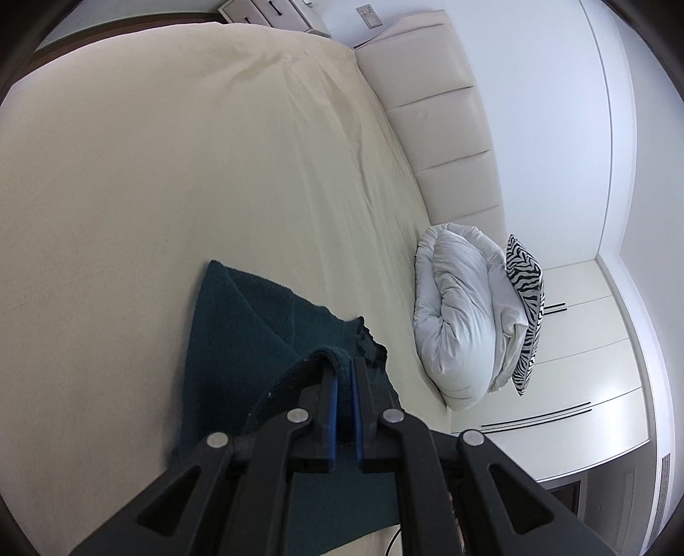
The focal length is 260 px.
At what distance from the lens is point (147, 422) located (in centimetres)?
10.2

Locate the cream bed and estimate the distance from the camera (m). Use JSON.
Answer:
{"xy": [170, 171], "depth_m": 0.137}

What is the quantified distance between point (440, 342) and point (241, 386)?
0.623 m

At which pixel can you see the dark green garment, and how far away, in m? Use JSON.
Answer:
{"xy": [239, 325], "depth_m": 0.171}

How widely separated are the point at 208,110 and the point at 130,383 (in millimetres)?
221

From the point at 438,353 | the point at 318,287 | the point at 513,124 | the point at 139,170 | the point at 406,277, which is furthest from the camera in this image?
the point at 513,124

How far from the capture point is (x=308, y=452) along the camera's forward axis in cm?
6.8

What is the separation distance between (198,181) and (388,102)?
1397 millimetres

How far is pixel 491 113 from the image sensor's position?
1143 mm

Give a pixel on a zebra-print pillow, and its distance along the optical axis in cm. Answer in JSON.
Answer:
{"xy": [528, 308], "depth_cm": 64.5}

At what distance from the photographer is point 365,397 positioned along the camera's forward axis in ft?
0.301

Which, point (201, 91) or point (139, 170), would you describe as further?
point (201, 91)

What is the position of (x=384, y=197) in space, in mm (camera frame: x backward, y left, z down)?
(-692, -118, -274)

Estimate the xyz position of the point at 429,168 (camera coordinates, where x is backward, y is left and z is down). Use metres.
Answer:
(-1.391, -0.528, -0.765)

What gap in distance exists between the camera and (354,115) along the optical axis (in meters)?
0.559

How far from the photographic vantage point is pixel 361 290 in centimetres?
41.3

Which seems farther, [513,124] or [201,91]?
[513,124]

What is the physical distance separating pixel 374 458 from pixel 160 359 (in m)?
0.127

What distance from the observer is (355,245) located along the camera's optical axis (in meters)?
0.419

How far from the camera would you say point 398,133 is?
1250mm
